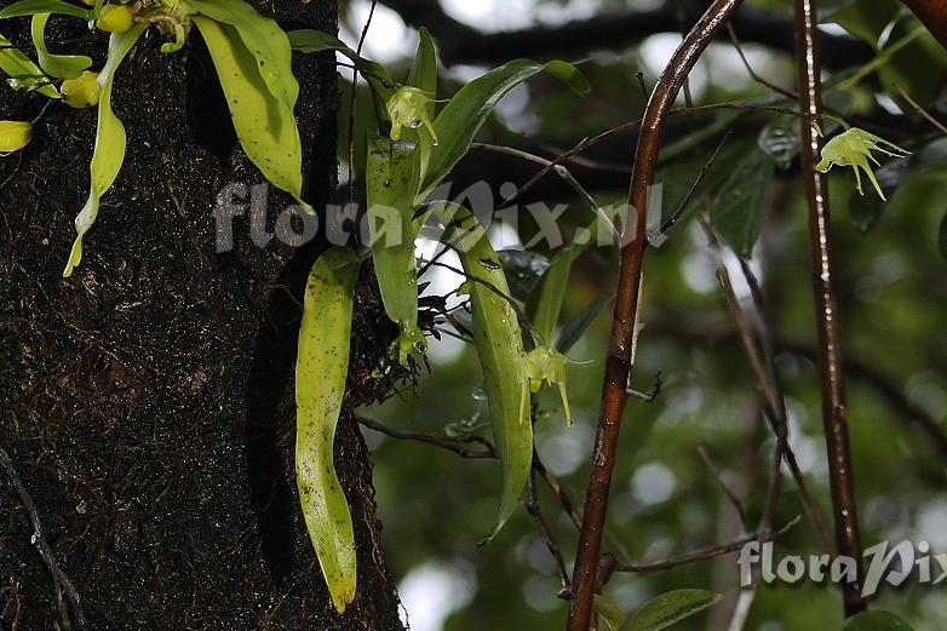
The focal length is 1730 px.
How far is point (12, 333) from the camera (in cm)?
68.8
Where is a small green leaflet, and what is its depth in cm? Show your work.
Position in the image: (325, 414)
Endpoints: (325, 253), (338, 611)
Size in the image = √((338 - 325)² + (611 - 253)²) = 358 px
Physical size ≈ 13.7 cm
Distance = focal length · physical size / size in the image = 1730 · 13.7 / 358 = 66.2 cm
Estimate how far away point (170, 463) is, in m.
0.680
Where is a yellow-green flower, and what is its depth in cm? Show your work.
Position in the image: (857, 155)
Endpoints: (821, 150), (907, 155)
Size in the image = √((907 - 821)² + (155 - 150)²) = 86 px
Physical size ≈ 3.5 cm
Distance = focal length · physical size / size in the image = 1730 · 3.5 / 86 = 70.4 cm
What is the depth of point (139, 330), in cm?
68.0
